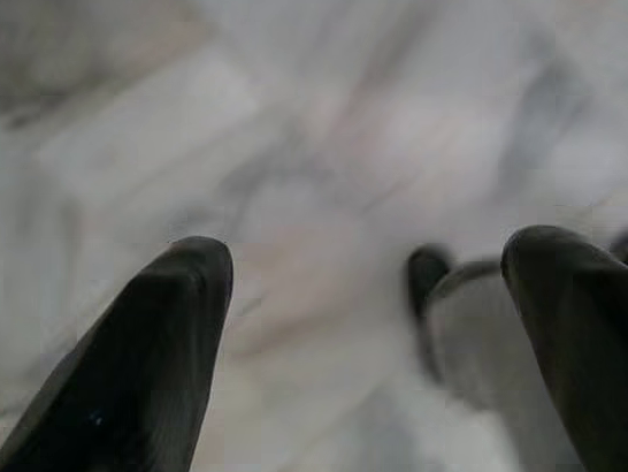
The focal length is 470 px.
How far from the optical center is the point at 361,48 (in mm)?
603

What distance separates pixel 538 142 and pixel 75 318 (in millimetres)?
705

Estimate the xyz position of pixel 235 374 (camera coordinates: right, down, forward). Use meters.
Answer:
(-0.112, 0.198, 0.680)

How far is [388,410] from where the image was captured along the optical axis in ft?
2.156

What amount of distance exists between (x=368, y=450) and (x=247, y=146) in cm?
45.9

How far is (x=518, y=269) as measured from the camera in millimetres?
93

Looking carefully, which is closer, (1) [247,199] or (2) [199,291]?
(2) [199,291]

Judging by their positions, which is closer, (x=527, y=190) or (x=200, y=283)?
(x=200, y=283)

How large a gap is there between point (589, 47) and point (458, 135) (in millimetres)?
197

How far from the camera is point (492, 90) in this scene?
59.1 centimetres

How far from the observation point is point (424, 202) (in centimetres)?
61.7

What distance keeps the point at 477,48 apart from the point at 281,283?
0.406m

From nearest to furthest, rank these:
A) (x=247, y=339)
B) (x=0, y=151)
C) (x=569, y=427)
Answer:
(x=569, y=427)
(x=247, y=339)
(x=0, y=151)

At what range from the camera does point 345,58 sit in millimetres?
607

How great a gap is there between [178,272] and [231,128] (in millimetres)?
585

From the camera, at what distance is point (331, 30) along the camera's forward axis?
0.605m

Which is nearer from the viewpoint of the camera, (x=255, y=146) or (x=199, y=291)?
(x=199, y=291)

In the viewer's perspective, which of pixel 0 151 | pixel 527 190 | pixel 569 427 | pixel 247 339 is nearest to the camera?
pixel 569 427

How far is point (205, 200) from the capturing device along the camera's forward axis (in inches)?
25.75

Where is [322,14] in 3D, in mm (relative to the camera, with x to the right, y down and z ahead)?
(12, -290, 604)

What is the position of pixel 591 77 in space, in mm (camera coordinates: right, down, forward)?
(356, -203, 574)

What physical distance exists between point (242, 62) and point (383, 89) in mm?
192

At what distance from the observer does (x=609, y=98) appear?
1.885 feet
